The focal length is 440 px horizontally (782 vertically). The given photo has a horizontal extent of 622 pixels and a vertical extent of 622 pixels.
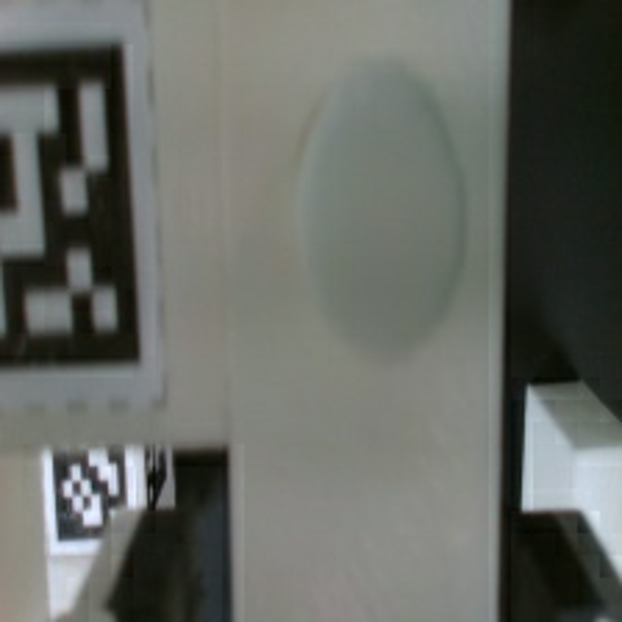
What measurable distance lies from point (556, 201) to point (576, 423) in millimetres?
42

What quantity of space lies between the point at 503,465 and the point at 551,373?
0.025m

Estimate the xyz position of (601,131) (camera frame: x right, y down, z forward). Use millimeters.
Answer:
(95, -33, 146)

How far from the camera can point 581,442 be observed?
0.131 meters

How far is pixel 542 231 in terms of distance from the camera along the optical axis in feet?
0.492

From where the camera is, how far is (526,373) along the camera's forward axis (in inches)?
6.18

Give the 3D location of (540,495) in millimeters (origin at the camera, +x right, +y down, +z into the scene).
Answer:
(76, 36, 150)

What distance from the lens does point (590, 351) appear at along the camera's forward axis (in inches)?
6.15

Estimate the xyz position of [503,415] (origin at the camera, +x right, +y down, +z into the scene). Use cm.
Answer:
(6.8, 2.2, 15.9)

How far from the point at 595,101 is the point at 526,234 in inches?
1.26

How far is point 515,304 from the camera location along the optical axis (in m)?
0.153

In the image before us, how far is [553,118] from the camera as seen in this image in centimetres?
14.5

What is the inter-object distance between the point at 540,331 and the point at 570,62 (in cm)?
5.1

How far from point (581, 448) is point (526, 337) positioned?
0.031m

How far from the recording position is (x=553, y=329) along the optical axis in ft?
0.508

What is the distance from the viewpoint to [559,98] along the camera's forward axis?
0.144m

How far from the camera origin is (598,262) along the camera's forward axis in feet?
0.498
